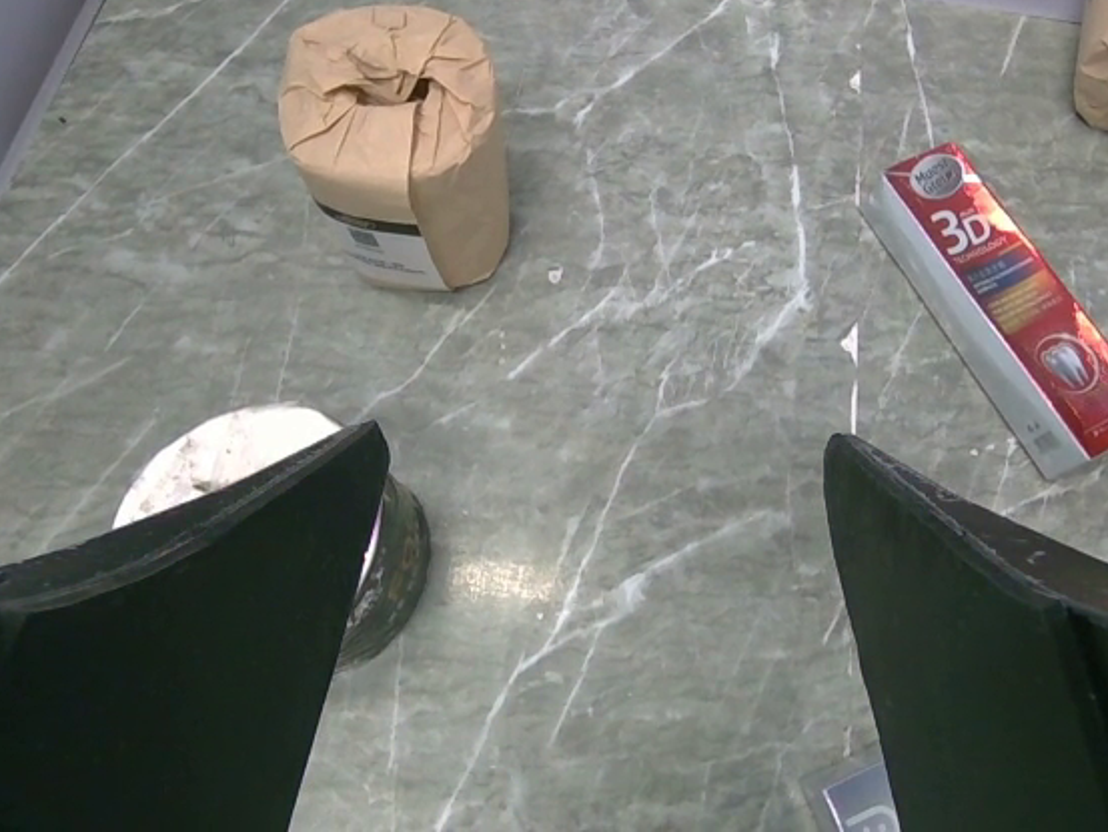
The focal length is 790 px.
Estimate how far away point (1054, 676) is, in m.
0.069
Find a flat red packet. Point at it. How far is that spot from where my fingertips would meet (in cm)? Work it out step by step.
Where the fingertips would meet: pixel (601, 449), depth ~ 14.9 cm
Flat red packet: pixel (1006, 313), depth ~ 42.9 cm
Forward = object depth - fingertip depth = 42.9 - 14.9 = 28.0 cm
Right of the fingertips ~ 21.1 cm
Down from the fingertips ~ -4.1 cm
Total distance = sqrt(forward**2 + right**2 + down**2) = sqrt(28.0**2 + 21.1**2 + (-4.1)**2) = 35.3 cm
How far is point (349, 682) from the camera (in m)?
0.367
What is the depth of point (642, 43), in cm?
53.0
